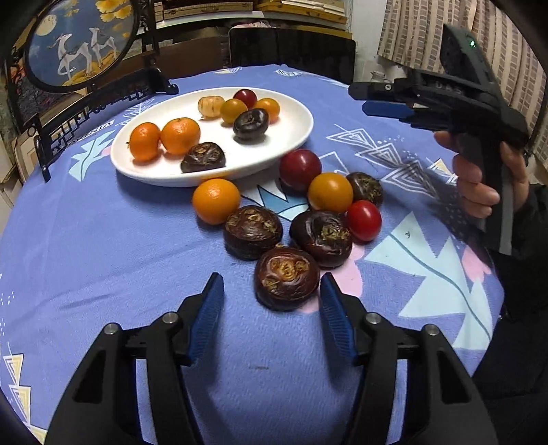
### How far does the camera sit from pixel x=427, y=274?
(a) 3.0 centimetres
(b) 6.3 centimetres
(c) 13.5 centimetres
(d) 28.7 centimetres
c

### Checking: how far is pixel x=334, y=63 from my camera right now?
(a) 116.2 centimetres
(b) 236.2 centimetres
a

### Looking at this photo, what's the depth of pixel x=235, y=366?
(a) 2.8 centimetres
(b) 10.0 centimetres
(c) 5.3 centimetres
b

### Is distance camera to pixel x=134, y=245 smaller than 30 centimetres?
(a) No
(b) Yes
b

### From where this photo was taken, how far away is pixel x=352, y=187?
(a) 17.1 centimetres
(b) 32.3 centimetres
a

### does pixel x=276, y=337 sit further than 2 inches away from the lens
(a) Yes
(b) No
a

